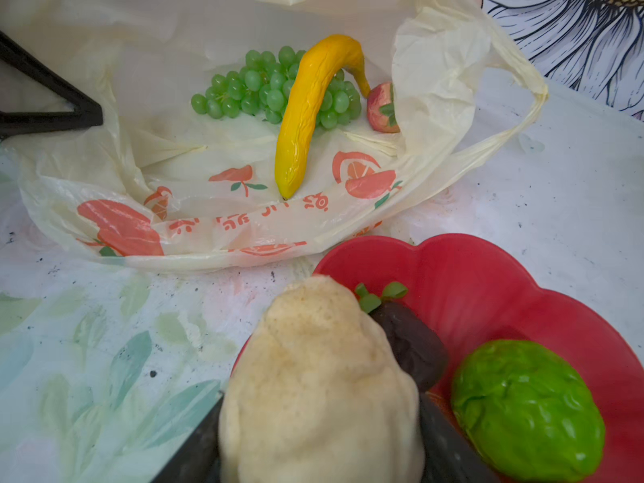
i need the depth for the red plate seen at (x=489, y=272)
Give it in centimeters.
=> About 19.6 centimeters.
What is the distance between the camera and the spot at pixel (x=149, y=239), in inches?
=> About 7.1 inches.
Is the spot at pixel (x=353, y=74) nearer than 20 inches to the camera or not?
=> Yes.
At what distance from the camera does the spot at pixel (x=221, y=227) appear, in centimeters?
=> About 20.0 centimeters.
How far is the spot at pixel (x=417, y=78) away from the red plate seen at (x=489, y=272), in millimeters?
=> About 151 millimeters.
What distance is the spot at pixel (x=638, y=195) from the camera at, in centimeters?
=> About 31.1 centimeters.
